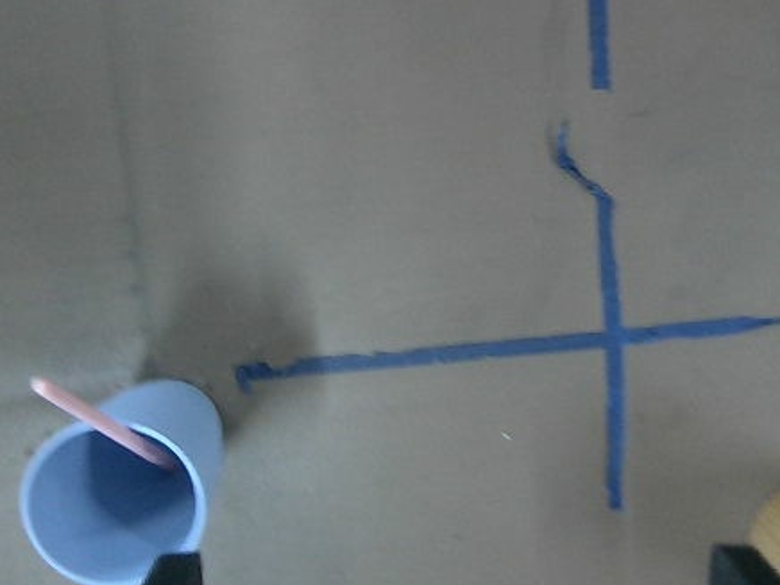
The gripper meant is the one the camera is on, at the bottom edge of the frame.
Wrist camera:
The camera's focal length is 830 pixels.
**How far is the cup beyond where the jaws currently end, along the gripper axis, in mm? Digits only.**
236

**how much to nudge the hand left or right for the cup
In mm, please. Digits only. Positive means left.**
152

